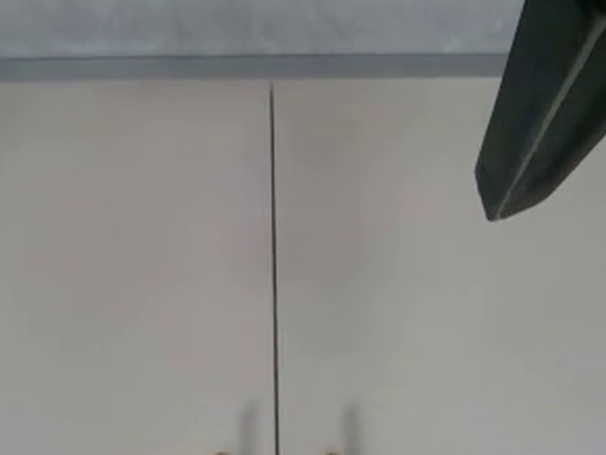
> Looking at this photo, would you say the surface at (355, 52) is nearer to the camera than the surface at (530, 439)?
no
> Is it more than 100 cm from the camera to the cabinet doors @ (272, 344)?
no
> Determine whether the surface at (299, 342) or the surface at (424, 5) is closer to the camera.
the surface at (299, 342)
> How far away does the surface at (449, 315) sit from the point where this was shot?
about 62 cm
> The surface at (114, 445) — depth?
about 54 cm
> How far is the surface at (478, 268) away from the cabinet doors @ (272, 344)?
about 21 cm
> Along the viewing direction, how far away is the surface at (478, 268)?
about 65 cm
